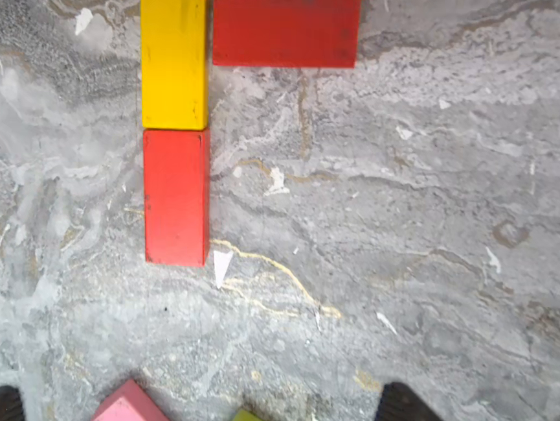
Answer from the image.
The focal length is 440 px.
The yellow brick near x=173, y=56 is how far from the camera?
7 inches
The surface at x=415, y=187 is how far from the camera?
8 inches
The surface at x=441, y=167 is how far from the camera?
8 inches
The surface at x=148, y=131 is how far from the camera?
8 inches
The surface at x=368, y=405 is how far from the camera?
10 inches
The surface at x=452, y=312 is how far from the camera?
9 inches
